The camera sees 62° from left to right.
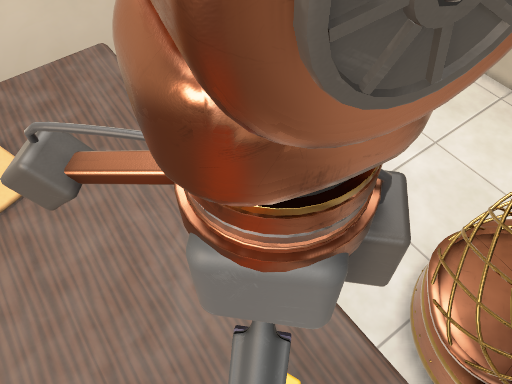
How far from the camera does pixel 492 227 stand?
3.703 ft

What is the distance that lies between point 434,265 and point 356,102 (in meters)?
1.11

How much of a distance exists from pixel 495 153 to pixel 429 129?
24.3cm

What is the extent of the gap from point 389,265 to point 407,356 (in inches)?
44.40

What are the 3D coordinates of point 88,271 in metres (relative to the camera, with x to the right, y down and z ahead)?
(-0.190, 0.090, 0.486)

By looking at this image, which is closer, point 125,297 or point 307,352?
point 307,352

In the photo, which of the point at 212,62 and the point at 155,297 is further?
the point at 155,297

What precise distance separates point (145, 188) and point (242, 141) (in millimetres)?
495

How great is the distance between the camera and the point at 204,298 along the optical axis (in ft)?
0.50

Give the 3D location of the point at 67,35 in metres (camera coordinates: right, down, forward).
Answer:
(-0.662, -0.550, 1.507)

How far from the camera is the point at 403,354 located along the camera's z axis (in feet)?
3.75

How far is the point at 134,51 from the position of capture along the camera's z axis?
8.5 cm

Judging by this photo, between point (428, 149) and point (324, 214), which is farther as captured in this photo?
point (428, 149)

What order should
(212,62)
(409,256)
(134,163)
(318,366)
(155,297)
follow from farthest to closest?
(409,256), (155,297), (318,366), (134,163), (212,62)

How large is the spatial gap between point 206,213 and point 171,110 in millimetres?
51

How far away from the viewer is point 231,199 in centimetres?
9.6

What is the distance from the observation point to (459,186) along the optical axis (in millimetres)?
1474

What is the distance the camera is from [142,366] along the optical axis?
0.42 m

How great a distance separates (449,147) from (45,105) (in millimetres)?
1389

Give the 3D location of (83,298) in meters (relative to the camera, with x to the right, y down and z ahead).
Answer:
(-0.188, 0.116, 0.467)

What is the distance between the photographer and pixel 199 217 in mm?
132

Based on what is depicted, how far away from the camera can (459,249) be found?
3.636ft

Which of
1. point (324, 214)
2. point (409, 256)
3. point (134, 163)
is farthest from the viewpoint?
point (409, 256)
